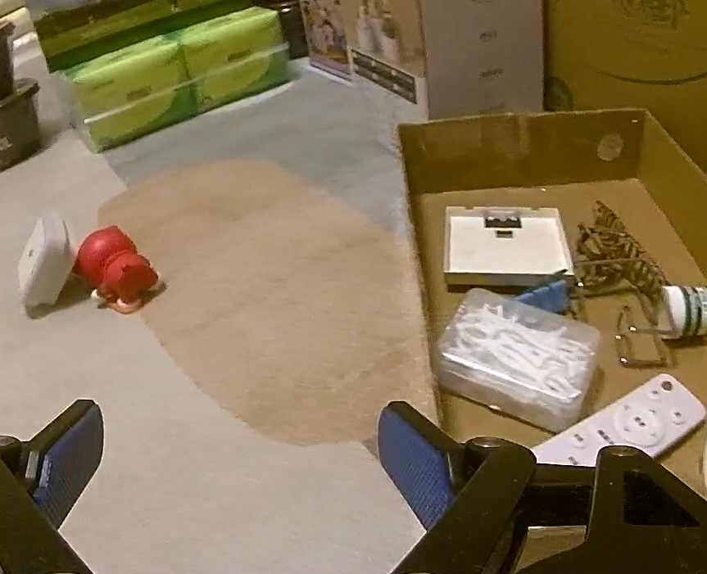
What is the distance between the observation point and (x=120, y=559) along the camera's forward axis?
26.4 cm

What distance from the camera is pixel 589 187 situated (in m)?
0.472

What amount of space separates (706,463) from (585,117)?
0.940 ft

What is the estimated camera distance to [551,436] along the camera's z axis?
0.300m

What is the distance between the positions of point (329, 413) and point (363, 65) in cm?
33.5

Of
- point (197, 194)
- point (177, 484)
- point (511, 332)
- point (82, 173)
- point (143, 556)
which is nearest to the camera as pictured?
point (143, 556)

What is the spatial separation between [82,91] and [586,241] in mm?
518

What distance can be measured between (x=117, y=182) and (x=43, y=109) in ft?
0.917

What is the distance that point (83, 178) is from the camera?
1.942ft

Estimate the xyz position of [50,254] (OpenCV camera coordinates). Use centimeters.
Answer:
(-21.4, -2.3, 39.8)

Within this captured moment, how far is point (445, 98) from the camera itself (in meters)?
0.472

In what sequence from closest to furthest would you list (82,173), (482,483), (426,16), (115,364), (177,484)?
(482,483) < (177,484) < (115,364) < (426,16) < (82,173)

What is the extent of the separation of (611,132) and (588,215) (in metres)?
0.075

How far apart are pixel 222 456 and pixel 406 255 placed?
196mm

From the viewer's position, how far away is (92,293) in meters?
0.435

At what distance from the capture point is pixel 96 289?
16.41 inches

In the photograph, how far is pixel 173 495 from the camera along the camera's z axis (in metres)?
0.294

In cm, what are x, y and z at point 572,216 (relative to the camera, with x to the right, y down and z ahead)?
(16.9, -5.2, 44.8)

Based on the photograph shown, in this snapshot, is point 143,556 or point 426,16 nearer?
point 143,556

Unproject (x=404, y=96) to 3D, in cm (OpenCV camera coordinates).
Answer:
(4.5, -15.6, 49.2)

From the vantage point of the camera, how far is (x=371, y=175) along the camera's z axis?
1.733 feet

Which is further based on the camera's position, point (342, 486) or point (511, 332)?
point (511, 332)

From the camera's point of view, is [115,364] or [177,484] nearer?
[177,484]
